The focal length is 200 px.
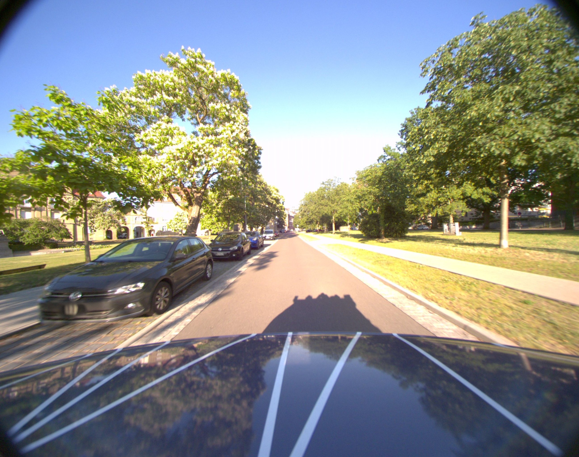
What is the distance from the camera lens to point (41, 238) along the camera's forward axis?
3642 centimetres

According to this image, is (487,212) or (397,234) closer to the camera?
(397,234)

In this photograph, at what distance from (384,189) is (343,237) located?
11.5m

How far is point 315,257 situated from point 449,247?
24.5 feet

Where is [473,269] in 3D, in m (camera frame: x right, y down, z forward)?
(5.79, 1.23, 6.46)

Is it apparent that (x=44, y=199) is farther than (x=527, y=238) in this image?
No

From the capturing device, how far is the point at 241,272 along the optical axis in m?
8.20

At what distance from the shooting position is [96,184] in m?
7.33

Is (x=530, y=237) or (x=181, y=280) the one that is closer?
(x=181, y=280)

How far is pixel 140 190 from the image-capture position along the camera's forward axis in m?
9.75

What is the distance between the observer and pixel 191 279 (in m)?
5.14

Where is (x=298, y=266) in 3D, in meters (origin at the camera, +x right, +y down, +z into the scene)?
(0.34, 1.54, 8.65)

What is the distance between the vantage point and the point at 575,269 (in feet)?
18.2

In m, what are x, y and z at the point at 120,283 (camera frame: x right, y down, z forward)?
(-2.87, 0.89, 3.43)

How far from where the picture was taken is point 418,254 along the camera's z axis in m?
10.2

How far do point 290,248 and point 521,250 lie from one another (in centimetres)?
1321

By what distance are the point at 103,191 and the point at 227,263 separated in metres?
5.58

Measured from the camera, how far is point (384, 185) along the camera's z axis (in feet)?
55.8

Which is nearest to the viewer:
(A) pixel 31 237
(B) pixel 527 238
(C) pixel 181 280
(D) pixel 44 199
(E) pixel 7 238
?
(C) pixel 181 280

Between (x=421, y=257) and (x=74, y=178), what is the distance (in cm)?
1363

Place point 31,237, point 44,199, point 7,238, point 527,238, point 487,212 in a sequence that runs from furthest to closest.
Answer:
point 31,237
point 7,238
point 487,212
point 527,238
point 44,199

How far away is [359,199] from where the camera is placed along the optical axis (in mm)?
18726

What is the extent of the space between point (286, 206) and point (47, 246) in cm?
5310
